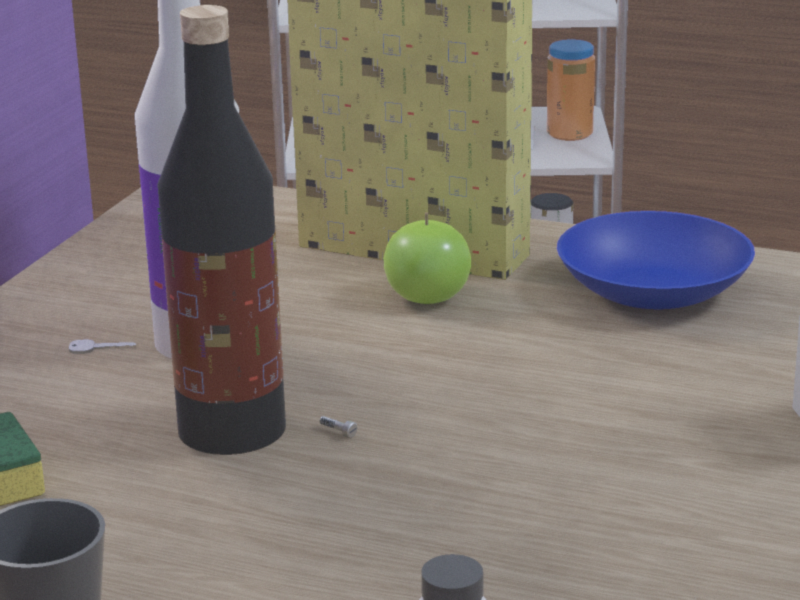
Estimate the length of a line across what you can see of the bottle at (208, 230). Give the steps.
Real span ≈ 7.4 cm
Edge pixels: (161, 234), (274, 225)
Apparent span = √((274 − 161)² + (234 − 225)²) = 113 px
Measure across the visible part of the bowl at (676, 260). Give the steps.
Real span ≈ 15.1 cm
Edge pixels: (562, 260), (752, 260)
Apparent span = 752 − 562 = 190 px
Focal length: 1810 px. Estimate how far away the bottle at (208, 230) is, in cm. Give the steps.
Depth = focal length × real span ÷ apparent span = 1810 × 7.4 ÷ 113 = 118.5 cm
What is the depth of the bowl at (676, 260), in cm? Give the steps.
Depth = focal length × real span ÷ apparent span = 1810 × 15.1 ÷ 190 = 143.8 cm
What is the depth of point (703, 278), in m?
1.476
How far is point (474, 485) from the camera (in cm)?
119.4
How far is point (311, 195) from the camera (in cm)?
153.9
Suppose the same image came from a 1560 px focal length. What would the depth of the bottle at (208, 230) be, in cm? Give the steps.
Depth = focal length × real span ÷ apparent span = 1560 × 7.4 ÷ 113 = 102.2 cm
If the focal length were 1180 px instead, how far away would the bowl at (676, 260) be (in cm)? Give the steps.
Depth = focal length × real span ÷ apparent span = 1180 × 15.1 ÷ 190 = 93.8 cm
